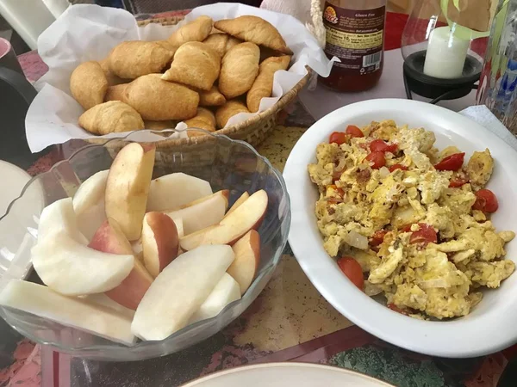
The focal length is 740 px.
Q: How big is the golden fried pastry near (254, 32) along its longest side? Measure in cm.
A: 10.2
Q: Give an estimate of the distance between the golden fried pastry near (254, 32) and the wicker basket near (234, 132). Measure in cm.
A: 16.8
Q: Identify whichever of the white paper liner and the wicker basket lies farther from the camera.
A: white paper liner
